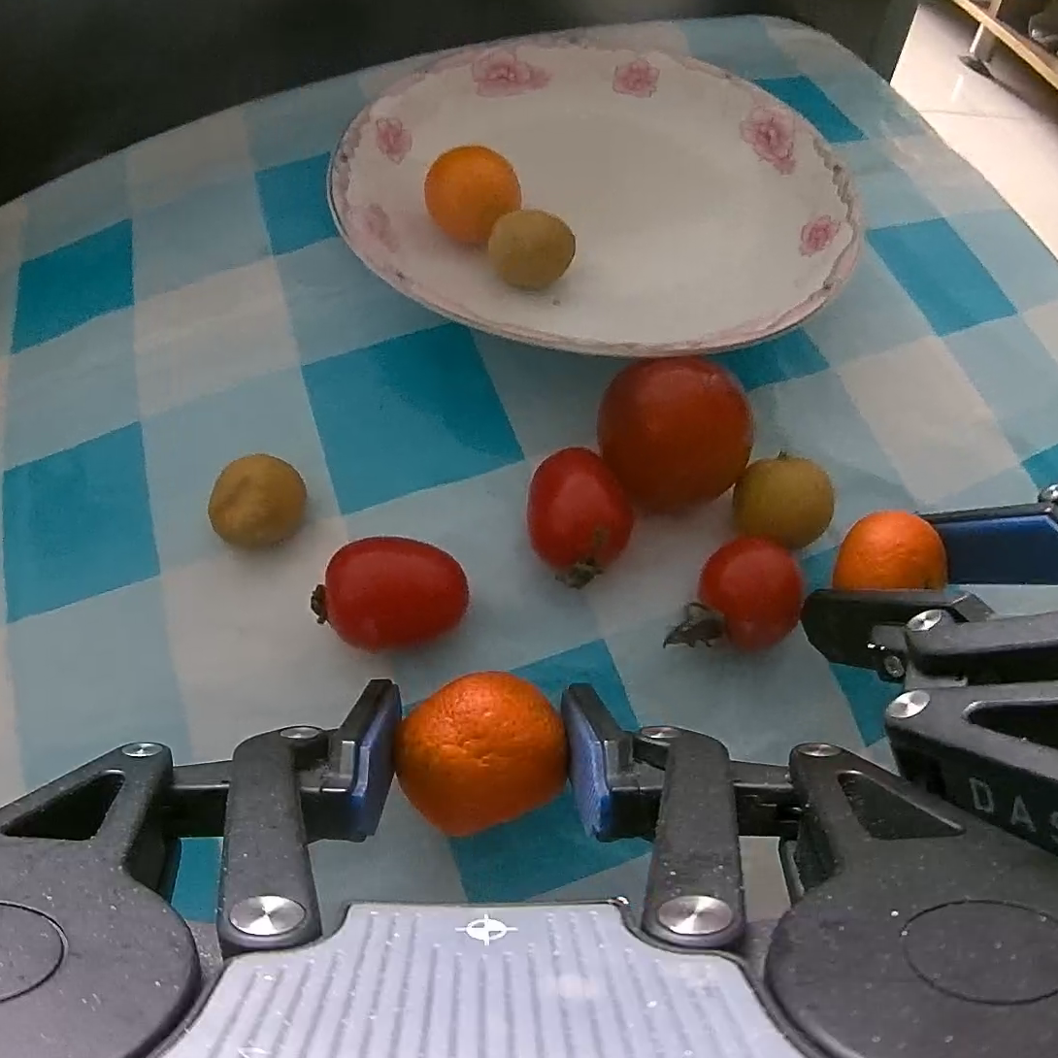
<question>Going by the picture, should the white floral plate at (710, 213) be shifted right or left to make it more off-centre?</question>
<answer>Right</answer>
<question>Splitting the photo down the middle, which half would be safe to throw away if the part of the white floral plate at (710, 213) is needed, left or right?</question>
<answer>Left</answer>
